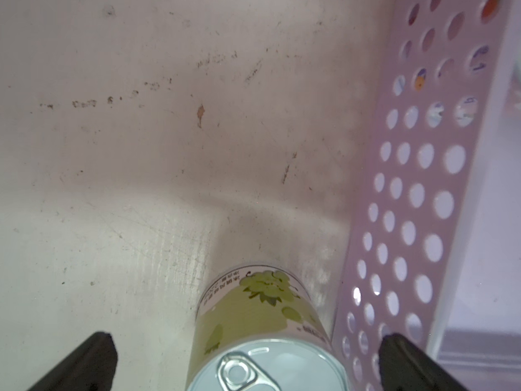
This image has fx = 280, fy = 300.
Q: How far are the fingers' ends from the green-labelled can at <260, 326>?
[A] 2cm [B] 1cm
A: A
